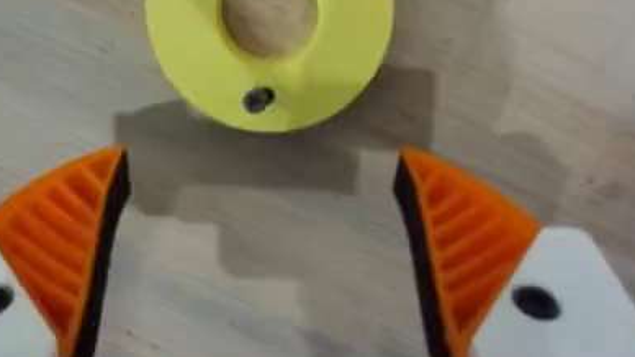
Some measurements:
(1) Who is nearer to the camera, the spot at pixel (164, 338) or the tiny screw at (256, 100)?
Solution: The tiny screw at (256, 100).
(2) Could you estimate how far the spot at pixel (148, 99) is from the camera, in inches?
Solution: Approximately 9.5 inches.
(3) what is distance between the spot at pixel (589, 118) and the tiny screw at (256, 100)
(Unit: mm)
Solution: Approximately 130 millimetres.
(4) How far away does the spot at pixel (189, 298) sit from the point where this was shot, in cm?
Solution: Approximately 27.5 centimetres.
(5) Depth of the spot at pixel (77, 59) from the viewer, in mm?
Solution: Approximately 234 millimetres.
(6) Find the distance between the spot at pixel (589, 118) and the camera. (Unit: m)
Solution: Approximately 0.245 metres.
